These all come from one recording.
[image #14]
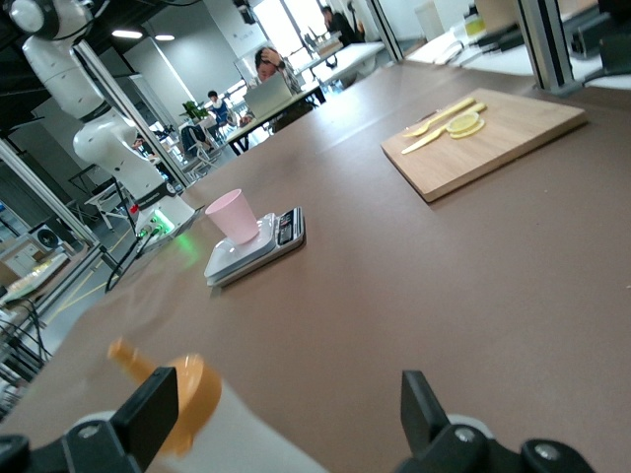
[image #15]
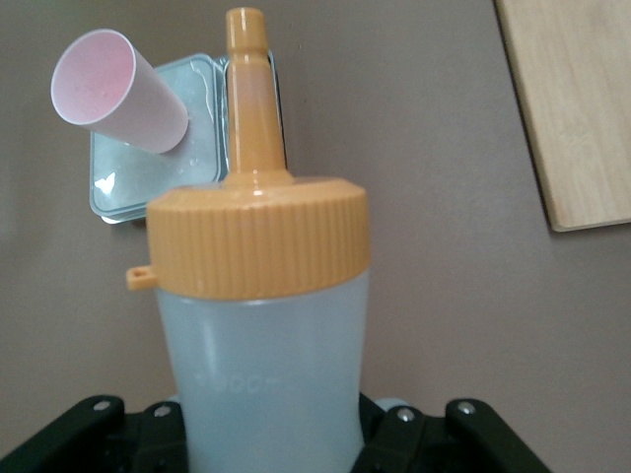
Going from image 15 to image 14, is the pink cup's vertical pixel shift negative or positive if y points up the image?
negative
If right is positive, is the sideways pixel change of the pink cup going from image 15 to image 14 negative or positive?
positive
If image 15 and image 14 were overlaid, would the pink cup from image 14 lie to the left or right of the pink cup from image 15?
right
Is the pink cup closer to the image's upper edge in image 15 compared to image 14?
yes
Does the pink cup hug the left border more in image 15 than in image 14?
yes
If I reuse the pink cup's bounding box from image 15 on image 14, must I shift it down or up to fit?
down
